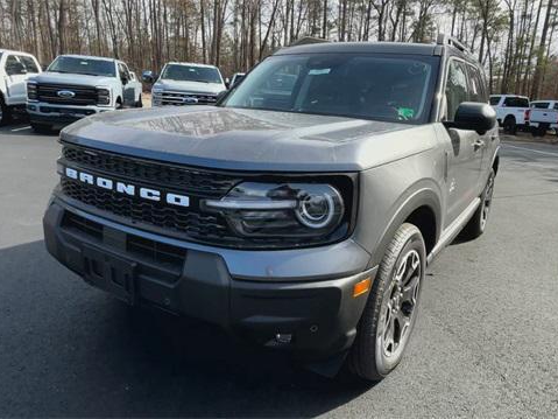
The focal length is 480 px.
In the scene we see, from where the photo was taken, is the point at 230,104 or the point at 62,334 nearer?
the point at 62,334

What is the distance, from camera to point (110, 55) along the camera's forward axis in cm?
4858

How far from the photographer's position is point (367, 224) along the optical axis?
212 cm

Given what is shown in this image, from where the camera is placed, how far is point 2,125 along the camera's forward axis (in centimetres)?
1271

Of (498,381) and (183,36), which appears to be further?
(183,36)

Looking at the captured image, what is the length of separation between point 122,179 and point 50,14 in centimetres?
4621

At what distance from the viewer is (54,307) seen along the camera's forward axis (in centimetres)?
321

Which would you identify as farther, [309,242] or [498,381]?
[498,381]

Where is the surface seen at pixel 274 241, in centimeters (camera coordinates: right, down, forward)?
(-2, 13, 200)

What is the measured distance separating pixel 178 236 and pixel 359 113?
1668 millimetres

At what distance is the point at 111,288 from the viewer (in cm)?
229

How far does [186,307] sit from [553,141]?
23285 mm

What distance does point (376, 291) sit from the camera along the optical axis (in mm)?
2262

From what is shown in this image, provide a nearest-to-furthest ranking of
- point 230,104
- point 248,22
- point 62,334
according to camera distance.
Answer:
point 62,334 → point 230,104 → point 248,22

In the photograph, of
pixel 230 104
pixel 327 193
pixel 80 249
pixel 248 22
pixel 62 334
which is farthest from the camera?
pixel 248 22

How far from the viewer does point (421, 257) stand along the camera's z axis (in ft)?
9.21

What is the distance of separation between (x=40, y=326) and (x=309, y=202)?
2.03 metres

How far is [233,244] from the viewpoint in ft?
6.55

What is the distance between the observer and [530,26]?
39848 mm

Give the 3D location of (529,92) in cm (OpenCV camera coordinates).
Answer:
(2072, -964, 3982)

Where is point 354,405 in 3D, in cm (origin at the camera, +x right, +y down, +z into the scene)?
(38, 99, 243)

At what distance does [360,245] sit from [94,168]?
4.52 ft

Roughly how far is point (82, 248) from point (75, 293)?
122cm
